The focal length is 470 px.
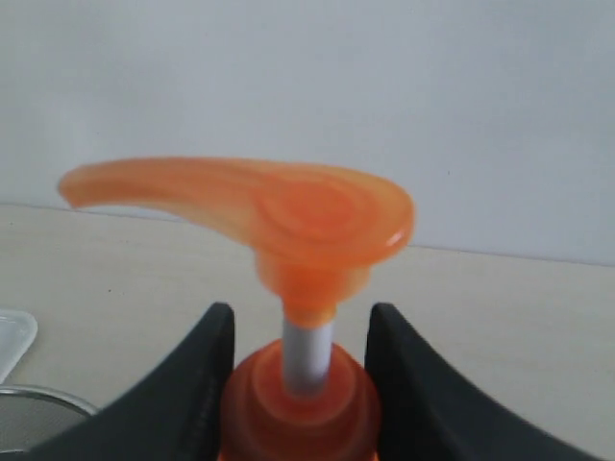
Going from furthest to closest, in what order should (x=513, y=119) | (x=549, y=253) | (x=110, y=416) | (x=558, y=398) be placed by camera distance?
(x=549, y=253), (x=513, y=119), (x=558, y=398), (x=110, y=416)

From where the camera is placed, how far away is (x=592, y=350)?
43.9 centimetres

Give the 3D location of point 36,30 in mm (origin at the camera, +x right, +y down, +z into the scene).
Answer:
(-273, -183, 484)

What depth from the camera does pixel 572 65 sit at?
431mm

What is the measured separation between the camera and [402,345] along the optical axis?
0.092 m

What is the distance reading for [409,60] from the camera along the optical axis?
0.448 metres

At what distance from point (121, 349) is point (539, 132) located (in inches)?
17.53

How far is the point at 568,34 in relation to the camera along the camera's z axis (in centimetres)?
41.7

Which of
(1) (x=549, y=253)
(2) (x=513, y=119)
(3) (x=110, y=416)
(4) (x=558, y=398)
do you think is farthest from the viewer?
(1) (x=549, y=253)

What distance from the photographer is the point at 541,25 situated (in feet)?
1.364

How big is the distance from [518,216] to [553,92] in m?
0.142

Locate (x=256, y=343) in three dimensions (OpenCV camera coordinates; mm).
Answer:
(-47, 122, 438)

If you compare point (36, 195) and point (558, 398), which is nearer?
point (558, 398)

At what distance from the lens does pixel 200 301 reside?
0.487 meters

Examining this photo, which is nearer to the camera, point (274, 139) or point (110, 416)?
point (110, 416)

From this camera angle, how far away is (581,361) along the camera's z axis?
0.426 meters

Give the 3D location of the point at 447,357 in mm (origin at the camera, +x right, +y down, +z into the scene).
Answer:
(126, 132, 427)

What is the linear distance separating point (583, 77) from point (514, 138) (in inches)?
3.09

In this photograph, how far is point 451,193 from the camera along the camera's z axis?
1.715 feet

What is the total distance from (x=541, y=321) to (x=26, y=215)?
61.5cm

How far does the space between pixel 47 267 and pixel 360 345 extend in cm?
35.1

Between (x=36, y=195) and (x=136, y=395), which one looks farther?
(x=36, y=195)

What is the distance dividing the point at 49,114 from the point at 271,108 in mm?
255
